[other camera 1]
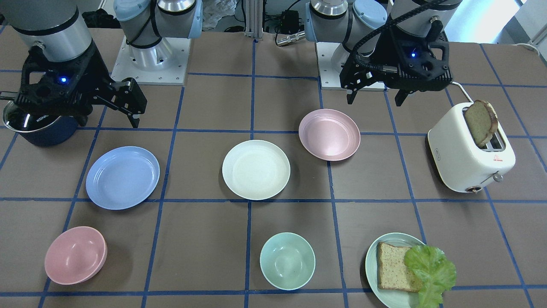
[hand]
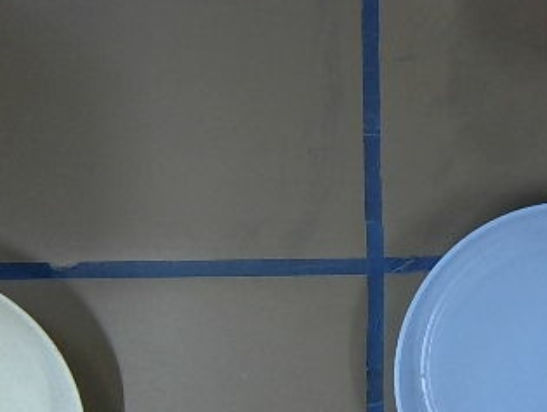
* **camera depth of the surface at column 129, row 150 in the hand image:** 49 centimetres.
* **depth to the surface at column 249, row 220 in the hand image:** 49 centimetres.
